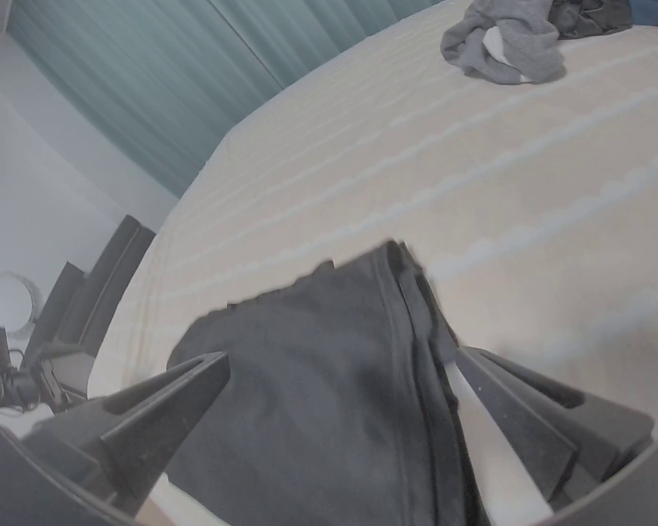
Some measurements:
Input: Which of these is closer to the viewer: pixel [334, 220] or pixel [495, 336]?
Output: pixel [495, 336]
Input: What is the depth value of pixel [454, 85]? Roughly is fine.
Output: 0.27 m
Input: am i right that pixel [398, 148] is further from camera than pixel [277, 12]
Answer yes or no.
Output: no
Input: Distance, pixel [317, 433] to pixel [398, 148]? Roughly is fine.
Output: 0.29 m
